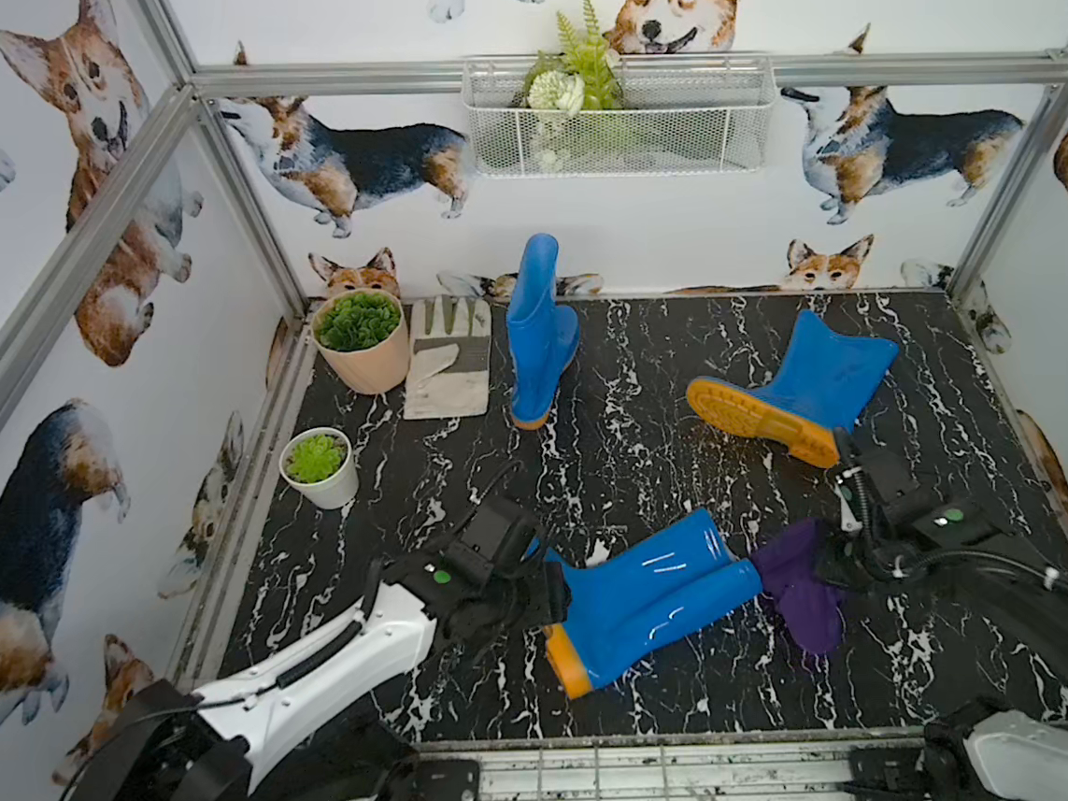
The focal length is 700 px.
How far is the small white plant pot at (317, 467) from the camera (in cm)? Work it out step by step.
Edge pixels: (277, 467), (357, 467)
True size ≈ 10.3 cm
Size in pixels = 357 − 277 = 80 px
Depth = focal length × true size / size in pixels = 700 × 10.3 / 80 = 90.1 cm
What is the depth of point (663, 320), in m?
1.22
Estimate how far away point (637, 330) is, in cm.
120.2
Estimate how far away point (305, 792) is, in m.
0.55
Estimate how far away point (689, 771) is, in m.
0.78
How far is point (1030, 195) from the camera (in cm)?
108.5
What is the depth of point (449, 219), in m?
1.15
